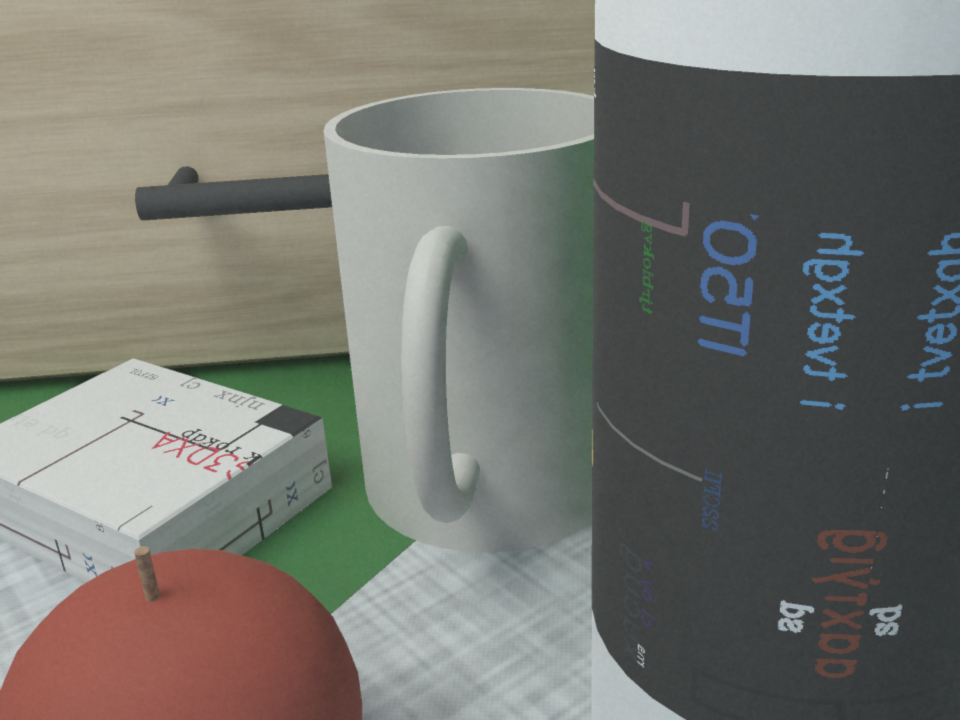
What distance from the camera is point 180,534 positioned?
26.0cm

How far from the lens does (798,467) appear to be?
13.9cm

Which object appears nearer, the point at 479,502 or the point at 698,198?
the point at 698,198

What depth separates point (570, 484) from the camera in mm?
277

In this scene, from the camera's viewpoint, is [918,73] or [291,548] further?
[291,548]

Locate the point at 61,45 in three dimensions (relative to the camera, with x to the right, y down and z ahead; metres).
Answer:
(-0.140, -0.105, 0.328)

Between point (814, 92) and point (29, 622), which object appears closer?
point (814, 92)

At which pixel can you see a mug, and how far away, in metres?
(493, 315), 0.247 metres

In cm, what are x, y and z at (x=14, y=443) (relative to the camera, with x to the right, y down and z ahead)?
(-13.9, 2.5, 29.3)

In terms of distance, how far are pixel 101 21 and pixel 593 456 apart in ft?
0.800

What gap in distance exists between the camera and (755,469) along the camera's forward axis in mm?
142

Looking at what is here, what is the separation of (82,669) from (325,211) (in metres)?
0.225

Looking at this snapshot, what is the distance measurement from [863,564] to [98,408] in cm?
24.3

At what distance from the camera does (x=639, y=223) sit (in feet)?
0.465

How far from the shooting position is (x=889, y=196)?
0.120 m

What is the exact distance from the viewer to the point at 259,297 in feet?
1.223

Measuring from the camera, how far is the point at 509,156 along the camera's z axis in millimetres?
229

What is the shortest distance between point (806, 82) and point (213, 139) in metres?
0.268
